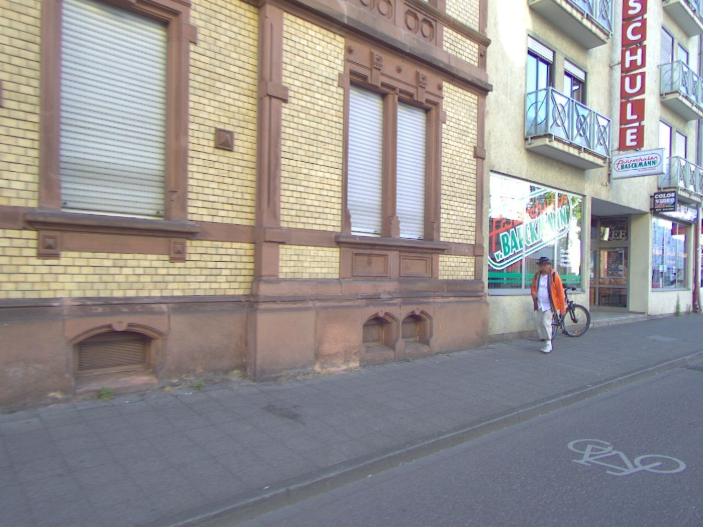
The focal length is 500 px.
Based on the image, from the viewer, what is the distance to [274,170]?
20.1 feet

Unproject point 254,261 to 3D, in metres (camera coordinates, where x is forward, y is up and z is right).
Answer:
(6.13, 0.02, -1.20)

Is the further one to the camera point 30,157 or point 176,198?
point 176,198

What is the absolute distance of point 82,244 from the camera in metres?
4.86

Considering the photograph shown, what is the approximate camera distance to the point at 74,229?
481cm

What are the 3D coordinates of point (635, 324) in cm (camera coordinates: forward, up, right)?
(1315, -154, 747)

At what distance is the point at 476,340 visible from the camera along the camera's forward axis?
28.6 ft

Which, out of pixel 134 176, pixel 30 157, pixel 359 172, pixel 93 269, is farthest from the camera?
pixel 359 172

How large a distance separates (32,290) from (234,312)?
203 cm

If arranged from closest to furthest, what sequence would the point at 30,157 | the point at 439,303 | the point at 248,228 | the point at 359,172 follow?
the point at 30,157 < the point at 248,228 < the point at 359,172 < the point at 439,303

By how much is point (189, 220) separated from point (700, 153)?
1972 centimetres

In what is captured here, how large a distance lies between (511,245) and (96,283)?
7848 millimetres

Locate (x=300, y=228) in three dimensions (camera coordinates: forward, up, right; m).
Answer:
(6.38, 0.43, -0.65)

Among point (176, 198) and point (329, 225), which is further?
point (329, 225)

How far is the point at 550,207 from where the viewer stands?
1127 cm

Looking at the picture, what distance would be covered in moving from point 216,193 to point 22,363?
8.37 ft

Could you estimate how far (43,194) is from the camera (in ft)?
15.2

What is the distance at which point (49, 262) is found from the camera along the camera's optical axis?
4.69m

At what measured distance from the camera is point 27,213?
448 centimetres

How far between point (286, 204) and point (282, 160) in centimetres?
53

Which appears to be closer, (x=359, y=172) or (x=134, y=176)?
(x=134, y=176)

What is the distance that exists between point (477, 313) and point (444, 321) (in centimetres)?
91

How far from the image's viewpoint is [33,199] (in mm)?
4593
